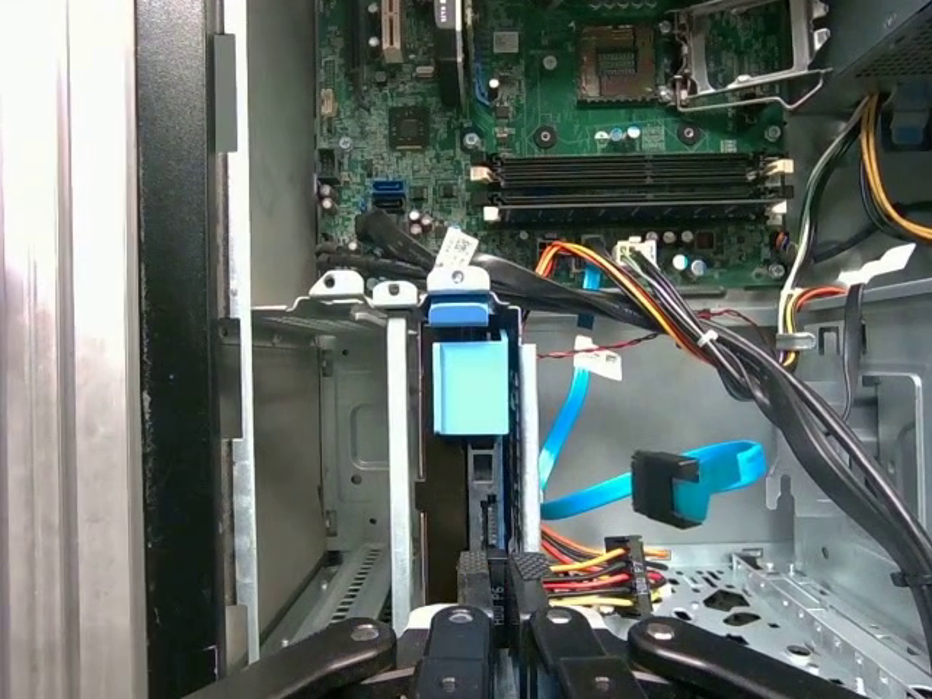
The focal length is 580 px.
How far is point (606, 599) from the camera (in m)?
0.172
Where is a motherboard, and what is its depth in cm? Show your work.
Location: (519, 123)
Edge pixels: (318, 144), (782, 144)
Size in the image = 782 - 318 = 464 px
Real size ≈ 24.3 cm
Depth = focal length × real size / size in the image = 580 × 24.3 / 464 = 30.4 cm
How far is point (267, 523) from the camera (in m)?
0.218
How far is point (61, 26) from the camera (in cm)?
32.9
